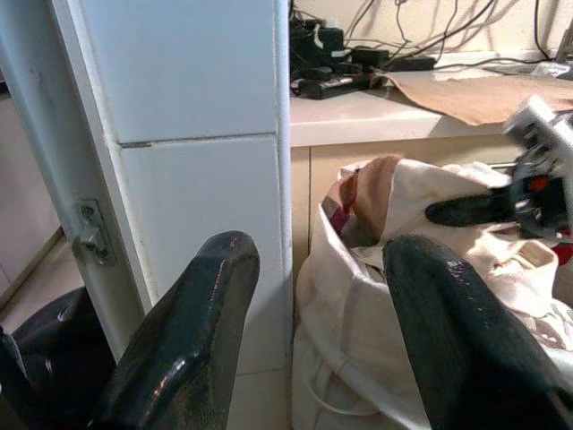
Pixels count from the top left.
Operator: Along the viewing direction, how far away is the point at (544, 284)? (in m)
Robot: 0.323 m.
Operator: Along the viewing direction, how far away is the point at (395, 280)? (in m)
Robot: 0.096 m.
Operator: Along the viewing direction, how far away is the point at (447, 326)? (in m)
Robot: 0.066 m.
Operator: Along the viewing direction, how far away is the point at (180, 38)? (in m)
Robot: 0.245 m.
Operator: Along the viewing direction, how far away is the point at (354, 359)? (in m)
Robot: 0.326 m.
Operator: Along the viewing direction, how far away is the point at (299, 46)? (in m)
Robot: 0.770 m.
